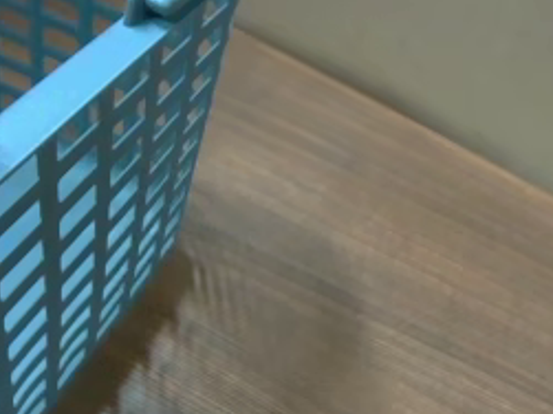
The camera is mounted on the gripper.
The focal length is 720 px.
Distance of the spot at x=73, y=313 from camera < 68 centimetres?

Yes

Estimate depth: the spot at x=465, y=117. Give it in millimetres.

Approx. 694 millimetres

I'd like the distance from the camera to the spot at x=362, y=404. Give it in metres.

Approx. 0.480 metres

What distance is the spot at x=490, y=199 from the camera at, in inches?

Approx. 25.5 inches

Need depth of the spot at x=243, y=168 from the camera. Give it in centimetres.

Approx. 62.4 centimetres

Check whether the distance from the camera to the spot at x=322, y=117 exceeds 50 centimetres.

Yes

